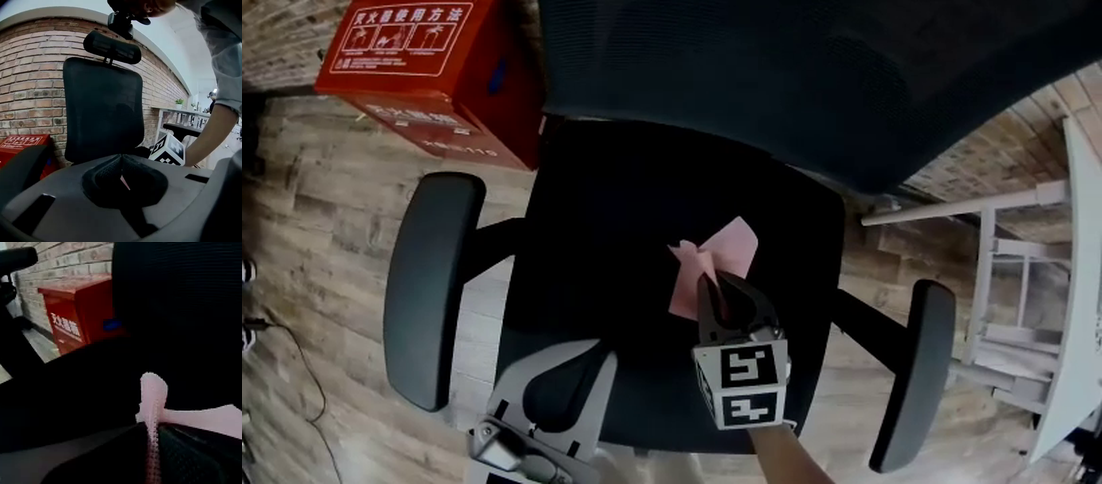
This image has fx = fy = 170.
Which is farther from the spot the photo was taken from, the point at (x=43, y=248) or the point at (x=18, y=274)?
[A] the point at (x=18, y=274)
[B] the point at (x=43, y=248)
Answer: [A]
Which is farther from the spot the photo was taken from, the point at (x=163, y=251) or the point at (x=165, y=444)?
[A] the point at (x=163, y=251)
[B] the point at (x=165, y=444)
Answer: [A]
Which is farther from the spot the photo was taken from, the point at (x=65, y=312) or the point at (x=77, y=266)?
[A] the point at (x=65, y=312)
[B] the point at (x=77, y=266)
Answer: [B]
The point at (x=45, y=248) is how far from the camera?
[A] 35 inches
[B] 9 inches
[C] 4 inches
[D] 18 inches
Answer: [A]
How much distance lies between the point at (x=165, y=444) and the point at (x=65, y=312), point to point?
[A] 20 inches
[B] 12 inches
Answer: [A]
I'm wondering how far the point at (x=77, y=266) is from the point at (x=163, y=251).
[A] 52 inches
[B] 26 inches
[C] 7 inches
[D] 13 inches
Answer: [B]
